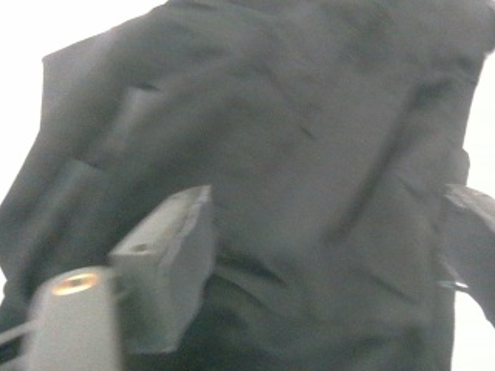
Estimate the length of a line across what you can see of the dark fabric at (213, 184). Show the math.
Physical span ≈ 20.2 cm
Opposite edges: (13, 184), (443, 184)
Span in pixels = 443 - 13 = 430 px
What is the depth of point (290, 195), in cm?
16.7
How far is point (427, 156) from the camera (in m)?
0.193
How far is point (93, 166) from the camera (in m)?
0.143
